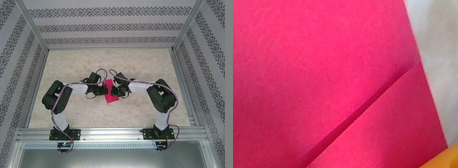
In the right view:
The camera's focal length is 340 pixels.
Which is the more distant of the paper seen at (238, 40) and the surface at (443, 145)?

the surface at (443, 145)

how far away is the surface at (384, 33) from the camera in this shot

112 mm

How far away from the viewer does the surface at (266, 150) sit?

88 mm

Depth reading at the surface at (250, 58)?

82 mm

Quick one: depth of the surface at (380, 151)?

116 mm

